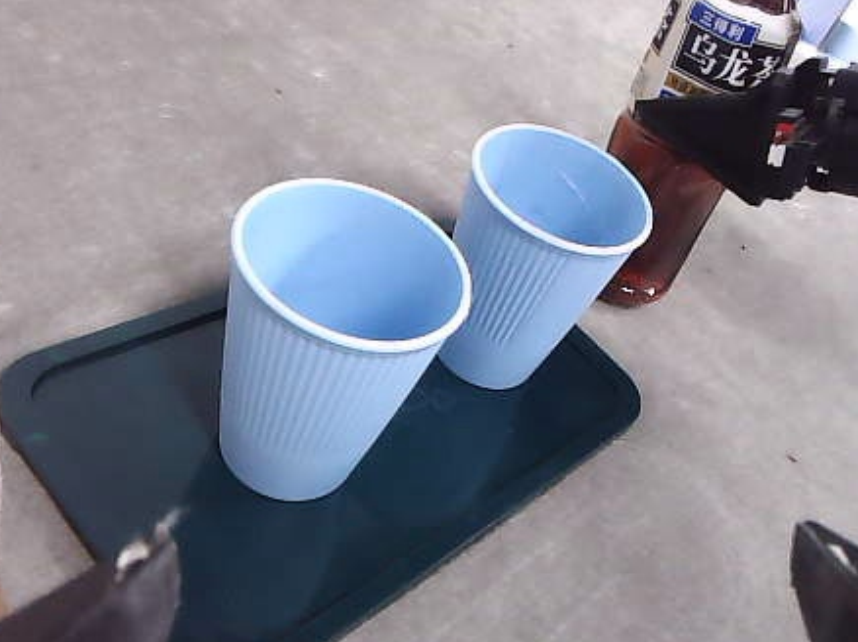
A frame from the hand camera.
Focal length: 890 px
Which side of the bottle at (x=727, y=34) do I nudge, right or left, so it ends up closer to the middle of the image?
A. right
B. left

A

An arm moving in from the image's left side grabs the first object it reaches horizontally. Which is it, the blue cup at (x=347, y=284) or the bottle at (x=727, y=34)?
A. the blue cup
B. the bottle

A

